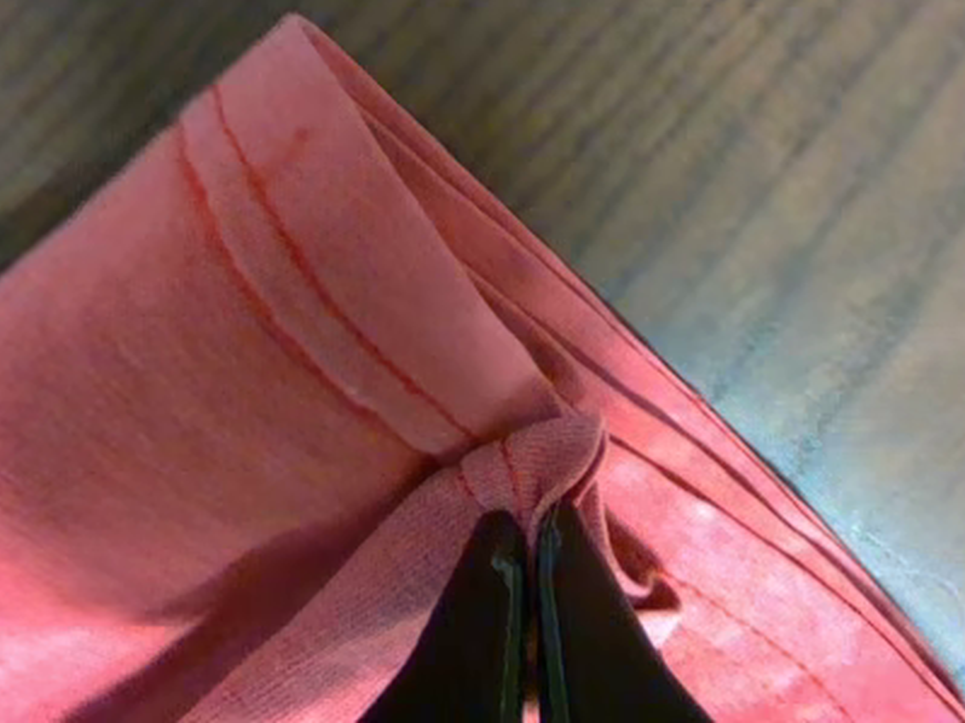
**Question:** How far does the TCP still need to travel forward to reach the level of the fabric at (x=122, y=521)? In centimeters, please. Digits only.
**Answer:** 1.1

**Question:** How far left or right should I steer the arm to line up with the fabric at (x=122, y=521)? In centimeters, please. Digits only. Count right as positive.
**Answer:** -5.5

